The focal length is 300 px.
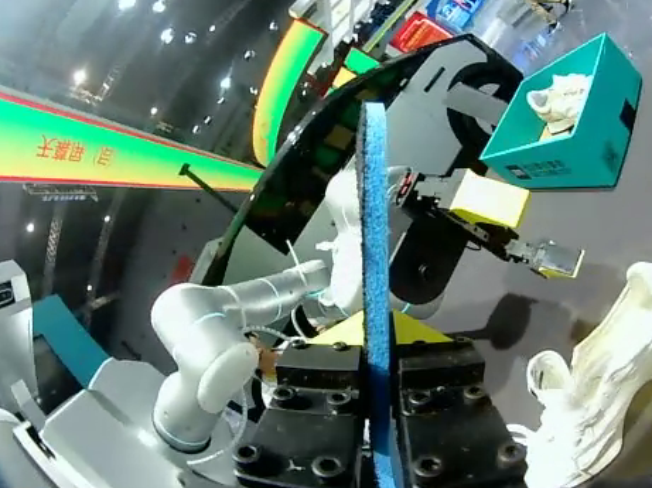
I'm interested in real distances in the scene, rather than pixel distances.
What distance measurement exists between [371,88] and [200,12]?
3.923 meters

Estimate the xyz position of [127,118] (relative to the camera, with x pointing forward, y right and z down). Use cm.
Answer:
(423.4, -372.5, -204.7)

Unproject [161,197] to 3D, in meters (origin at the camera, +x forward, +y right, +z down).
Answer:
(6.096, -3.802, -0.915)

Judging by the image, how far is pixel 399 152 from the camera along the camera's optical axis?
8.358ft

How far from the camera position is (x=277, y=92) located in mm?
5905

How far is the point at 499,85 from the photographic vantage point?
2.377 metres

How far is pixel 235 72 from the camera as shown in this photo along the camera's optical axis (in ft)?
18.111

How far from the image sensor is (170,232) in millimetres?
6229

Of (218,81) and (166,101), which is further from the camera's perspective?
(218,81)

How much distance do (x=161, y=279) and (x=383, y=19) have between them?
8127 mm

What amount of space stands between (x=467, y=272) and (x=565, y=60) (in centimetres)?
60.7

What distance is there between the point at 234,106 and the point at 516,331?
276.08 inches

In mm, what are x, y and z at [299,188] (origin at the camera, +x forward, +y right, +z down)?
(2823, -262, -519)

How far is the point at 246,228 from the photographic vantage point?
2843 mm

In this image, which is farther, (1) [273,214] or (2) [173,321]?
(1) [273,214]

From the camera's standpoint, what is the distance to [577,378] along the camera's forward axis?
0.203 metres

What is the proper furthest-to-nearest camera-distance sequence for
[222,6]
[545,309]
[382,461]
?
[222,6], [545,309], [382,461]

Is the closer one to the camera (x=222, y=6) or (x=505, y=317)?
(x=505, y=317)

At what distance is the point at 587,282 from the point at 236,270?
280.6 centimetres

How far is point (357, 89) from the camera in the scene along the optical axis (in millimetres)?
2559

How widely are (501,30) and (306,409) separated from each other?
22.231 feet

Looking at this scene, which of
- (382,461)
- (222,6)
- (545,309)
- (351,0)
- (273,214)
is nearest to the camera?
(382,461)

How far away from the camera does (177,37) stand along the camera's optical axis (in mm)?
3859
